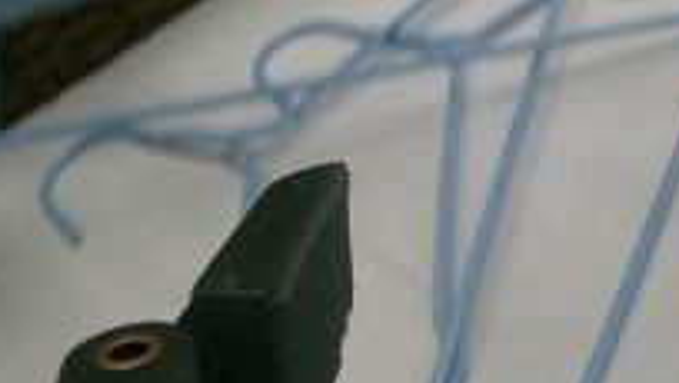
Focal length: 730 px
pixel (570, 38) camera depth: 29.3 cm
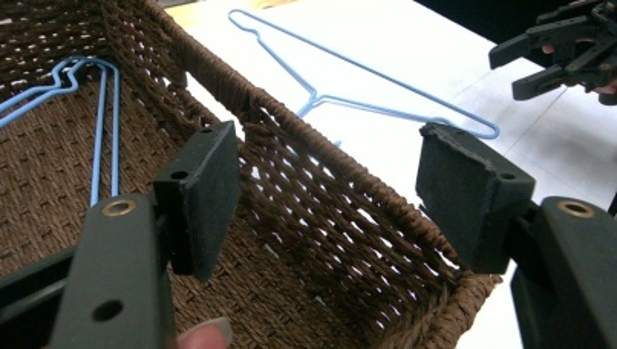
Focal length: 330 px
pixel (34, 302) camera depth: 6.2 cm
